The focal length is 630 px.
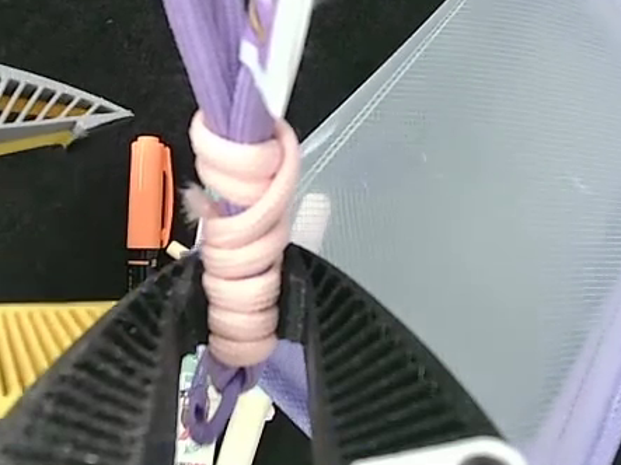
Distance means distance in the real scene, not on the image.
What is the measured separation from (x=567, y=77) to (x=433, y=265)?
10.2 centimetres

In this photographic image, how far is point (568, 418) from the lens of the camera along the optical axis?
10.36 inches

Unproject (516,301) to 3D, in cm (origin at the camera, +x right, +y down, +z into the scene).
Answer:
(8.3, 2.8, 26.4)

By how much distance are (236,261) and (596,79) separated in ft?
0.749

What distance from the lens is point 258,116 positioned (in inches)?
3.77

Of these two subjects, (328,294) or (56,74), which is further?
(56,74)

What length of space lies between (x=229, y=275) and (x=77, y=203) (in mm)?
142

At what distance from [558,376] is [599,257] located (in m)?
0.053

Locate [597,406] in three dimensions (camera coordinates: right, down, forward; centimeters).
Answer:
(11.4, 6.9, 26.4)

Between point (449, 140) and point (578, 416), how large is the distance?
0.396 ft

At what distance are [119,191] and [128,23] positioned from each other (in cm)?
6.4

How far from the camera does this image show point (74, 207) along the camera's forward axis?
0.231 meters

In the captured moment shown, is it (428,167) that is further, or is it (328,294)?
(428,167)

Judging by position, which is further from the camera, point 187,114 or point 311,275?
point 187,114

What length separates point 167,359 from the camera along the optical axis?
100mm

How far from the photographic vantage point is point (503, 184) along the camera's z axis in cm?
26.7

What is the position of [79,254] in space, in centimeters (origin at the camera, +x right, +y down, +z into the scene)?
(-8.5, 0.8, 23.1)

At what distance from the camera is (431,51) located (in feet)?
0.863

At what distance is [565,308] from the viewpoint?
27.0cm

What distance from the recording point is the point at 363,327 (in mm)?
106

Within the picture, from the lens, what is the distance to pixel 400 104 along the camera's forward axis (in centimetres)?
26.0
